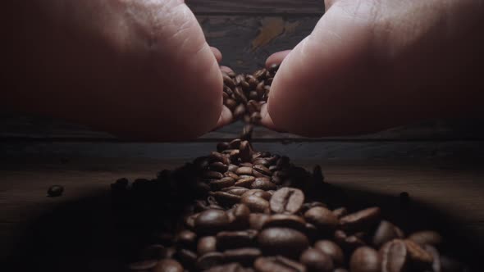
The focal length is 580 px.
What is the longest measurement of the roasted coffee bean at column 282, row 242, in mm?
About 12 mm
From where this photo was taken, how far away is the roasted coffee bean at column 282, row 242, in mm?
About 129 mm
